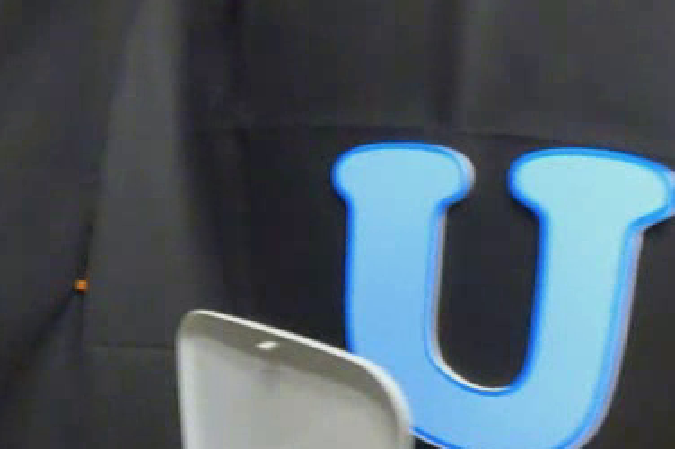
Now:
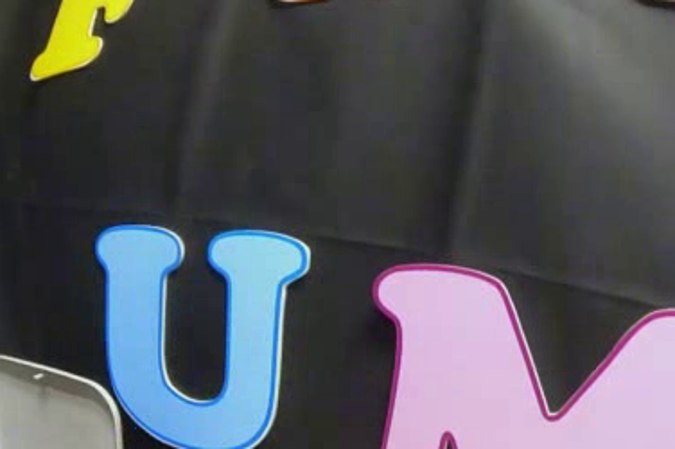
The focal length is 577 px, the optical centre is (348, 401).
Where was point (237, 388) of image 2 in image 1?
[548, 373]
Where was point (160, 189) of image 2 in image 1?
[431, 96]
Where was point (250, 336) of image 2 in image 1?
[576, 299]
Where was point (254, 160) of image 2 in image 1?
[580, 53]
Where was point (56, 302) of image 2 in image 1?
[273, 253]
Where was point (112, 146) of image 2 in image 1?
[353, 49]
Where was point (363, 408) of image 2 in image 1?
out of view
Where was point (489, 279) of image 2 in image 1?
out of view
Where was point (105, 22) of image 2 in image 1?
out of view
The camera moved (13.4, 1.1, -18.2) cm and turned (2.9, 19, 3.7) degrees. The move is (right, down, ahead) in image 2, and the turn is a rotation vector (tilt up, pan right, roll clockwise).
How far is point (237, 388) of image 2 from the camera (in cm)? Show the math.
Same point in image 1: (548, 373)
Lens distortion: too large to triangulate
Depth by eye: about 64.2 cm
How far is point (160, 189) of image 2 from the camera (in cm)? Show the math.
Same point in image 1: (431, 96)
Lens distortion: too large to triangulate
Depth by eye: about 63.6 cm
